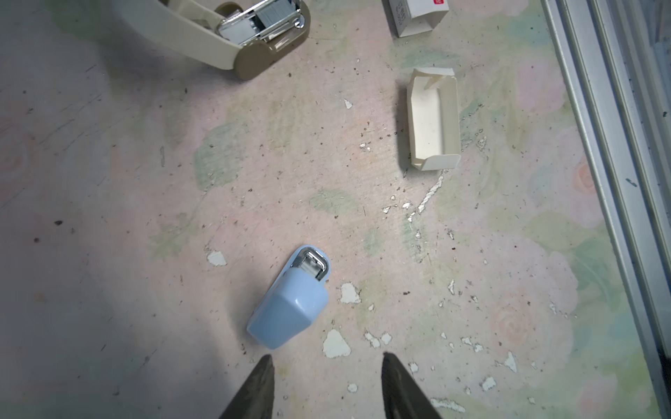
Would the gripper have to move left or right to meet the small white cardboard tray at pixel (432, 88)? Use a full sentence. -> To center on the small white cardboard tray at pixel (432, 88), the arm must translate right.
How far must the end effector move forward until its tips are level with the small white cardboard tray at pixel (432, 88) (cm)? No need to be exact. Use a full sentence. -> In the gripper's forward direction, the gap from the tips to the small white cardboard tray at pixel (432, 88) measures 14 centimeters.
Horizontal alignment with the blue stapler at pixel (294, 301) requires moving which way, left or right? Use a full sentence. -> With respect to the fingers, the blue stapler at pixel (294, 301) is located on the left.
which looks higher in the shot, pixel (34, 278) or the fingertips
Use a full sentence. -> In the shot, pixel (34, 278) appears higher than the fingertips.
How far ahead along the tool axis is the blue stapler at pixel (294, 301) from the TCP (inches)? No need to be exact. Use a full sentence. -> The approach depth from the fingertips to the blue stapler at pixel (294, 301) is about 1 inch.
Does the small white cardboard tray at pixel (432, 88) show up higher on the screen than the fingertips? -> Yes.
